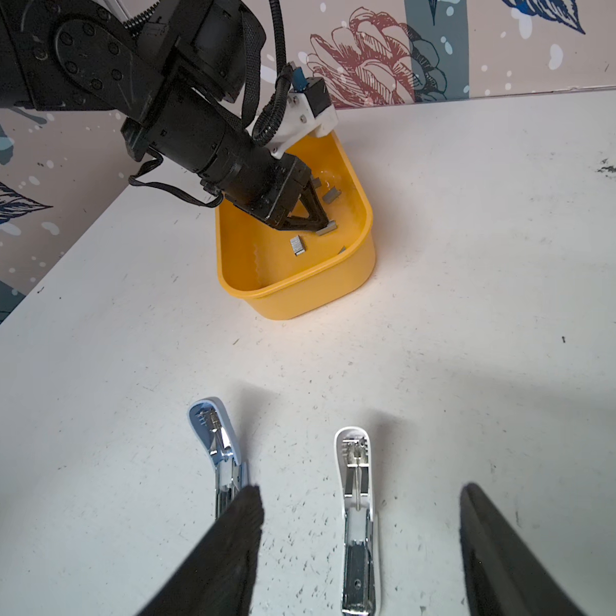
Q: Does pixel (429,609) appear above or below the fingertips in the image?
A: below
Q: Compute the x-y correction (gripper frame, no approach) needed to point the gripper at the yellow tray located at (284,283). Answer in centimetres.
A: 6.4 left, 3.8 down
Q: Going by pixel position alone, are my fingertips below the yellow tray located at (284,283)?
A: yes
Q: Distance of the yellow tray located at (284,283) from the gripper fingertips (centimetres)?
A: 23.7
